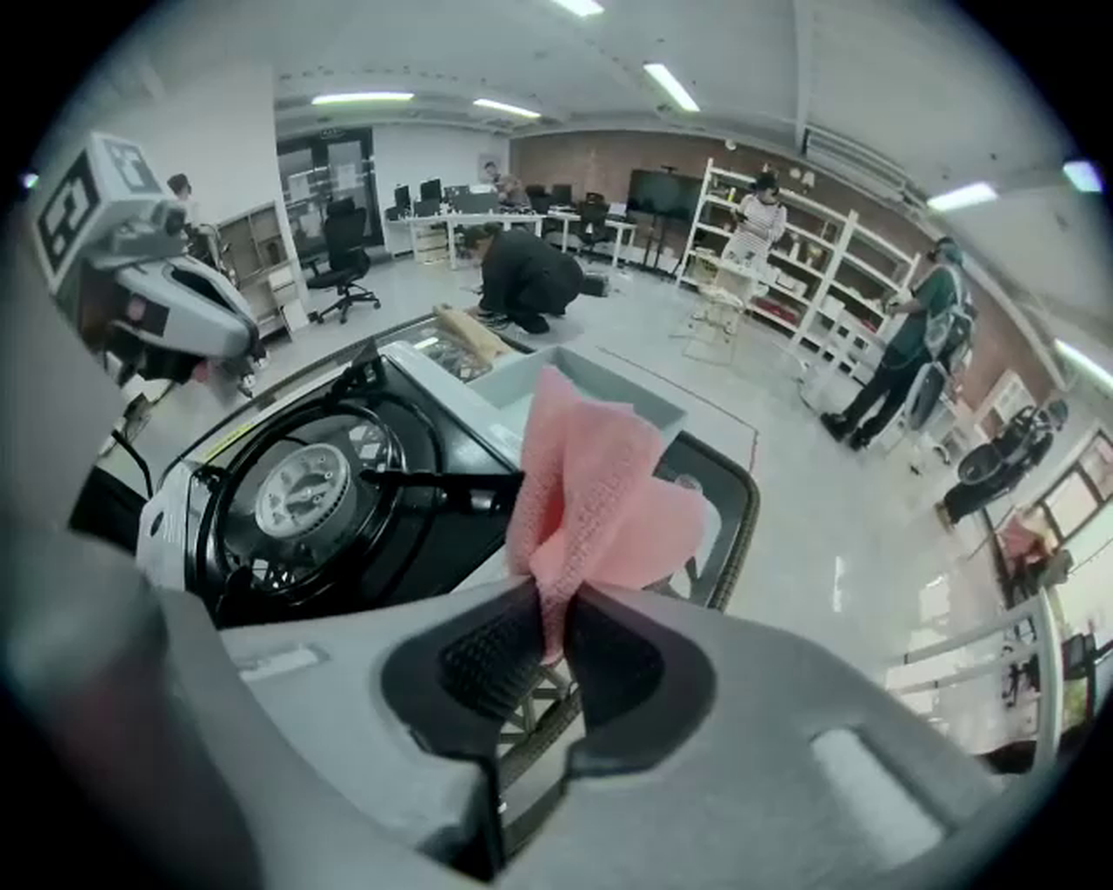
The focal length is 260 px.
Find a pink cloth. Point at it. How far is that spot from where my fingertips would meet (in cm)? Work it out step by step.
Where the fingertips would meet: pixel (545, 571), depth ~ 10.7 cm
Pink cloth: pixel (593, 515), depth ~ 9.8 cm
Ahead = object depth - fingertip depth = 9.8 - 10.7 = -0.9 cm
Right of the fingertips ~ 1.9 cm
Down from the fingertips ~ -2.7 cm
Distance = sqrt(ahead**2 + right**2 + down**2) = sqrt((-0.9)**2 + 1.9**2 + (-2.7)**2) = 3.4 cm
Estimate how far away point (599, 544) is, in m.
0.097
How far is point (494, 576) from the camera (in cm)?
11.0
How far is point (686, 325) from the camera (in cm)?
237.5
